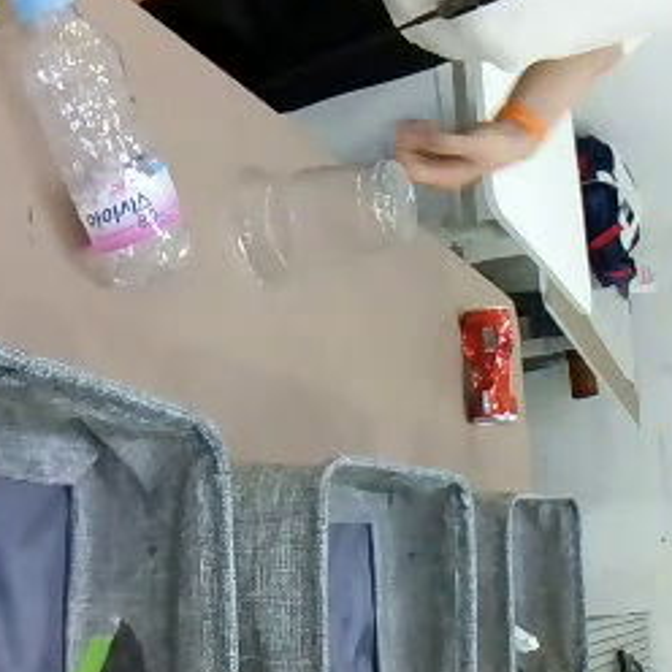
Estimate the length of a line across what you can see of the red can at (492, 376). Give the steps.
Real size ≈ 12.2 cm
Edges: (486, 310), (497, 421)
Size in the image = √((497 - 486)² + (421 - 310)²) = 112 px
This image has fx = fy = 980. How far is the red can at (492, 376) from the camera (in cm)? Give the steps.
Distance from the camera = focal length · real size / size in the image = 980 · 12.2 / 112 = 106.8 cm
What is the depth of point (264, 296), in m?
0.692
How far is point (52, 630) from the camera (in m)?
0.452
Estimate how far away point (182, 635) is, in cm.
47.9
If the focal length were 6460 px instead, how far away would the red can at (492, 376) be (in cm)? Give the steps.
Distance from the camera = focal length · real size / size in the image = 6460 · 12.2 / 112 = 703.7 cm
